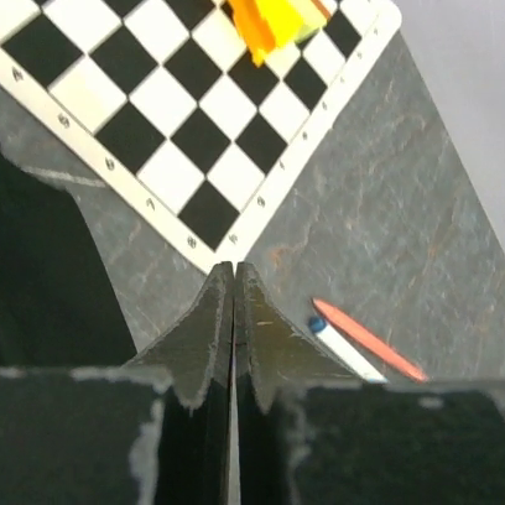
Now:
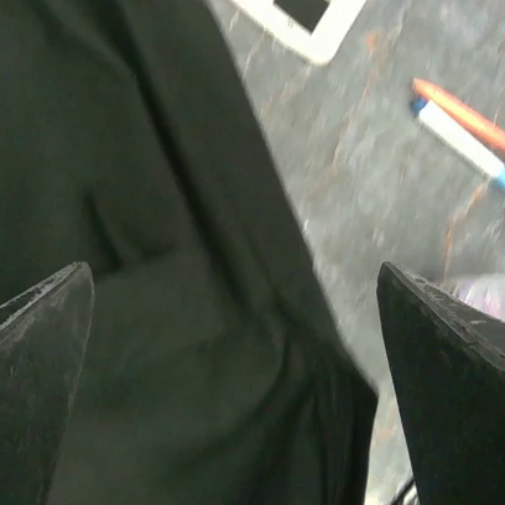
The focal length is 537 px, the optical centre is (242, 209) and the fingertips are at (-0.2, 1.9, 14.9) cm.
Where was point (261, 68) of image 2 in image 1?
[157, 288]
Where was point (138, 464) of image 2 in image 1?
out of view
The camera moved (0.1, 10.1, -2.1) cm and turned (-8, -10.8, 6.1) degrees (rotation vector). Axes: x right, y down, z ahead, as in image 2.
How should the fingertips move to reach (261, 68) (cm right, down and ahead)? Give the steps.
Same point in image 1: (157, 288)
Lens distortion: small
Without the rotation = (157, 288) rotated by (8, 10.8, -6.1) degrees = (264, 215)
Disparity in y = 215 - 68 = 147 px
Pixels from centre = 215 - 209 = 6 px
Depth = (focal length · move down - pixels from centre · move ahead) / disparity = (537 · 10.1 - 6 · (-2.1)) / 147 = (5423.7 - (-12.6)) / 147 = 5436.3 / 147 = 37.0 cm
Right of the camera = (x - centre x) · depth / focal length = (261 - 242) · 37.0 / 537 = 1.3 cm
Down from the camera = (y - centre y) · depth / focal length = (68 - 209) · 37.0 / 537 = -9.7 cm
Offset = (right, down, depth) - fingertips = (1.3, -9.7, 37.0) - (-0.2, 1.9, 14.9) = (1.5, -11.6, 22.1) cm
Between the fingers? no
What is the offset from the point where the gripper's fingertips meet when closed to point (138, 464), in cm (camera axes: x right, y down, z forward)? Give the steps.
Same point in image 1: out of view, so can't triangulate
Estimated depth ≈ 25.2 cm
Right of the camera = (x - centre x) · depth / focal length = (138 - 242) · 25.2 / 537 = -4.9 cm
Down from the camera = (y - centre y) · depth / focal length = (464 - 209) · 25.2 / 537 = 12.0 cm
Offset = (right, down, depth) - fingertips = (-4.9, 12.0, 25.2) - (-0.2, 1.9, 14.9) = (-4.7, 10.1, 10.3) cm
Between the fingers? no
